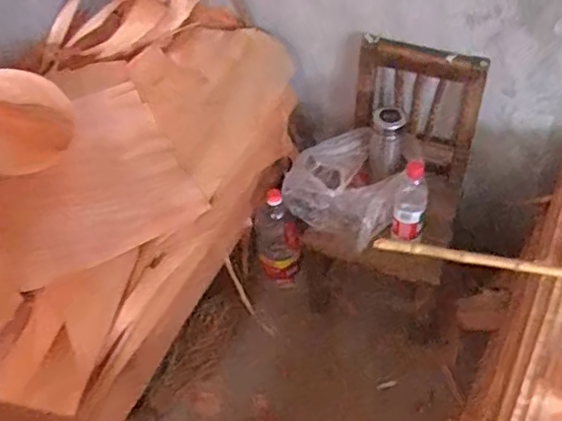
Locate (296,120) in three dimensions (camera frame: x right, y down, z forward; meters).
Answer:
(0.042, -0.240, 1.604)

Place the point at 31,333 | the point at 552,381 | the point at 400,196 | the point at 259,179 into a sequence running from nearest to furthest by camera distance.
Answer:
the point at 552,381
the point at 31,333
the point at 400,196
the point at 259,179

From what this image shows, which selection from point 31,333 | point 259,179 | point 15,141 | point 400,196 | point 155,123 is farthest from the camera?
point 259,179

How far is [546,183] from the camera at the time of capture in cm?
133.8

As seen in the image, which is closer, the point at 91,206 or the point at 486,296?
the point at 91,206

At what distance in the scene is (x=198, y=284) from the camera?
140.8 cm

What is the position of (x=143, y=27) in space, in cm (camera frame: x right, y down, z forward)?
(-32.5, -43.4, 143.2)

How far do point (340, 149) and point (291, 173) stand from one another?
124 millimetres

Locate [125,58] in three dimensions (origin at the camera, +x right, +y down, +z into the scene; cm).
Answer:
(-36.2, -35.4, 141.1)

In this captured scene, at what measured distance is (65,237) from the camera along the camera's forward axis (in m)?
1.12

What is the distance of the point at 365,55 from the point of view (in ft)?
4.51

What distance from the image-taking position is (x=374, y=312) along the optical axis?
1523 millimetres

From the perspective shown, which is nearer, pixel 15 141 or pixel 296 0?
pixel 15 141

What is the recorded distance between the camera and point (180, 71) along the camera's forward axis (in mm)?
1439

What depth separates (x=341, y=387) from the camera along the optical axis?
148.5 centimetres

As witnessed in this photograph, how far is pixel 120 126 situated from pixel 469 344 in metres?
0.95

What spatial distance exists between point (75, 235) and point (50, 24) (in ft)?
1.86

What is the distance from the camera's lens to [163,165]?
1.30 meters

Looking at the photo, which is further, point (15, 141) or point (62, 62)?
point (62, 62)

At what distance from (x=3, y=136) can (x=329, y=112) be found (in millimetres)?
786

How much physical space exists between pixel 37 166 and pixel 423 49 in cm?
81.3

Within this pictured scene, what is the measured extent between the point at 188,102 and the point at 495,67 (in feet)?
2.27

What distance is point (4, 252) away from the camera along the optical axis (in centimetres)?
95.5
